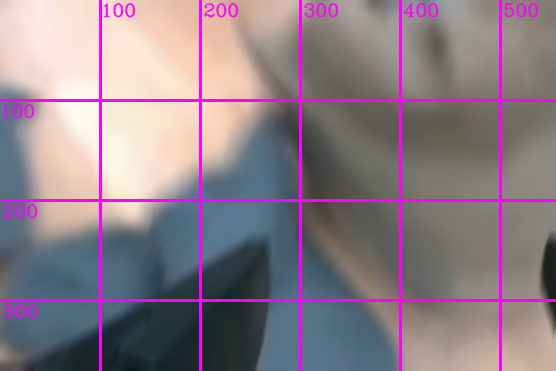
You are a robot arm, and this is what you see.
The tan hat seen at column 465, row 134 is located 16.8cm from the end effector's fingertips.
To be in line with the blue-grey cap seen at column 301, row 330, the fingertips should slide 3.5cm to the left.
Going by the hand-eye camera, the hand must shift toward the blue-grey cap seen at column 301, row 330 down.
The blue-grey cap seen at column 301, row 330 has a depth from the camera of 26.4cm.
